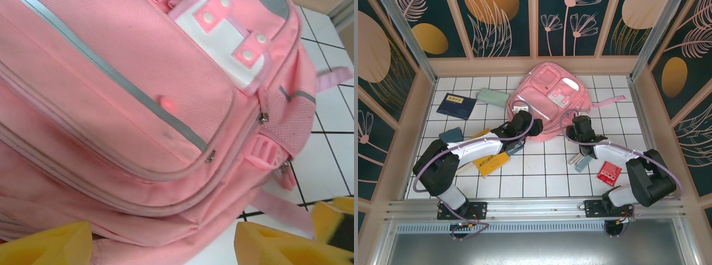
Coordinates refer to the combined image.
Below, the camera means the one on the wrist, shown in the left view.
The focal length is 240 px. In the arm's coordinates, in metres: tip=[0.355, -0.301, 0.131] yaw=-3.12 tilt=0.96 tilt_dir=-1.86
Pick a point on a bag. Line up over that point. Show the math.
Bag: at (125, 102)
Spot straight below the gripper: (117, 241)
Offset right in the picture ≈ -0.006 m (measured parallel to the ground, though from here the point appears right of the landing spot)
Offset up in the picture ≈ 0.093 m
Picture right, in the arm's axes = (cos(yaw), sin(yaw)) = (cos(-3.12), sin(-3.12)) = (-1.000, -0.022)
Picture up, in the arm's axes = (-sin(yaw), cos(yaw)) = (0.022, -1.000)
Move = offset right · picture right + offset up · picture up = -0.006 · (-1.000, -0.022) + 0.093 · (0.022, -1.000) = (0.008, -0.093) m
Target = tip + move = (0.355, -0.301) + (0.008, -0.093) = (0.363, -0.394) m
Length of the move = √(0.008² + (-0.093)²) = 0.093 m
Lined up before the move (within 0.02 m)? 0.093 ≥ 0.02, so no
